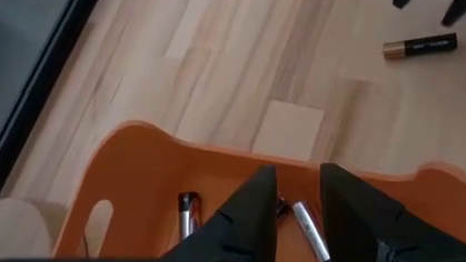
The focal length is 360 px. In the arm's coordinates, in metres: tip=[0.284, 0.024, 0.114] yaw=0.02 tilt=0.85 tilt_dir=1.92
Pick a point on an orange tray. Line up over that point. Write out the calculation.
Orange tray: pixel (135, 155)
Spot straight below the gripper: (350, 232)
Offset right in the picture ≈ -0.113 m
Offset up in the picture ≈ 0.042 m
Picture right, in the arm's axes = (cos(yaw), sin(yaw)) = (cos(0.02), sin(0.02)) = (1.000, 0.020)
Picture up, in the arm's axes = (-sin(yaw), cos(yaw)) = (-0.020, 1.000)
Move = offset right × picture right + offset up × picture up = -0.113 × (1.000, 0.020) + 0.042 × (-0.020, 1.000) = (-0.114, 0.040) m
New position = tip + move = (0.284, 0.024) + (-0.114, 0.040) = (0.170, 0.064) m
Distance to move = √((-0.114)² + 0.040²) = 0.121 m
Lined up before moving (within 0.02 m)? 0.121 ≥ 0.02, so no
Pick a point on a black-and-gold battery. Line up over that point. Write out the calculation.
Black-and-gold battery: pixel (419, 47)
Spot straight below the gripper: (350, 232)
Offset right in the picture ≈ 0.057 m
Offset up in the picture ≈ 0.107 m
Picture right, in the arm's axes = (cos(yaw), sin(yaw)) = (cos(0.02), sin(0.02)) = (1.000, 0.020)
Picture up, in the arm's axes = (-sin(yaw), cos(yaw)) = (-0.020, 1.000)
Move = offset right × picture right + offset up × picture up = 0.057 × (1.000, 0.020) + 0.107 × (-0.020, 1.000) = (0.055, 0.108) m
New position = tip + move = (0.284, 0.024) + (0.055, 0.108) = (0.339, 0.132) m
Distance to move = √(0.055² + 0.108²) = 0.121 m
Lined up before moving (within 0.02 m)? 0.121 ≥ 0.02, so no
